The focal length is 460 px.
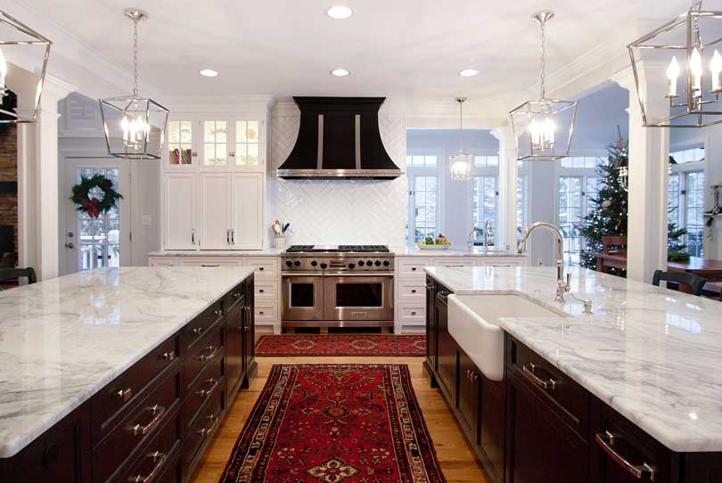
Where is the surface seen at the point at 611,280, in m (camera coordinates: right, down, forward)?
(1.55, 0.24, 2.90)

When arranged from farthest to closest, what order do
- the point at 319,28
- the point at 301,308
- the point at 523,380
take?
the point at 301,308 > the point at 319,28 > the point at 523,380

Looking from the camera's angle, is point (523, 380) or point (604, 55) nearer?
point (523, 380)

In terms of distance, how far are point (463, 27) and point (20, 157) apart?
11.4 feet

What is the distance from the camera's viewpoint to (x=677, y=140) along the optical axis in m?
8.09

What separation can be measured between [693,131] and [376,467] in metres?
8.22

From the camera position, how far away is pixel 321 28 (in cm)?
327

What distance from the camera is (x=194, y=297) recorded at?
2.29 m

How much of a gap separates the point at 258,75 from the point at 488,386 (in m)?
3.58

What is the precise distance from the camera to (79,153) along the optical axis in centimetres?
625

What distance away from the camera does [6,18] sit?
137 centimetres

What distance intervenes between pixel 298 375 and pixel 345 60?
271cm

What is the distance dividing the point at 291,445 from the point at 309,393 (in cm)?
77

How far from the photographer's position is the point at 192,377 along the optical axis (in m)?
2.03

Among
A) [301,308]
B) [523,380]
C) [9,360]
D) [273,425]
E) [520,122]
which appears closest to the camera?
[9,360]

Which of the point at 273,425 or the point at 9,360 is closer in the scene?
the point at 9,360

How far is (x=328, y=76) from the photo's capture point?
14.6 ft

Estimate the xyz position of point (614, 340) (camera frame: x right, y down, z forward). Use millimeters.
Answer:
(847, 334, 1564)

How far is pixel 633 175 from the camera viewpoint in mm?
3524

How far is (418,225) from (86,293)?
7107 millimetres

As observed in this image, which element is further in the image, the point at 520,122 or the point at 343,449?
the point at 520,122

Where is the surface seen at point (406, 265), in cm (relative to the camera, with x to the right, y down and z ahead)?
(50, 26, 509)

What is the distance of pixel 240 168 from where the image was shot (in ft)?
16.9
